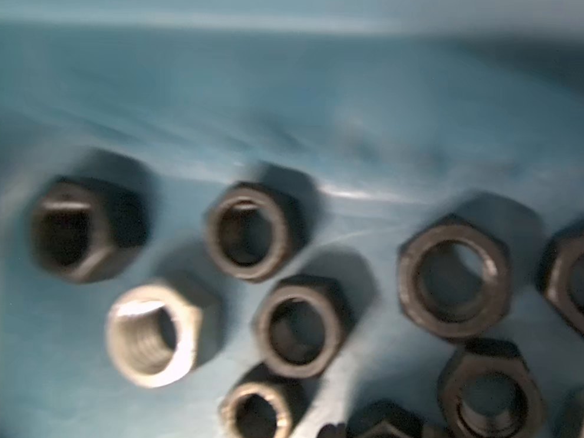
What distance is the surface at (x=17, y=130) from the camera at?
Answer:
roughly 4.3 inches
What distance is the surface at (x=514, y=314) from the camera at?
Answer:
roughly 3.4 inches
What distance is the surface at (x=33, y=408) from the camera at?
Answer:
roughly 5.3 inches
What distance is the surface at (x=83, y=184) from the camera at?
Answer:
roughly 4.4 inches
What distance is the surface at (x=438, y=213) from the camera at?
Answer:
roughly 3.6 inches
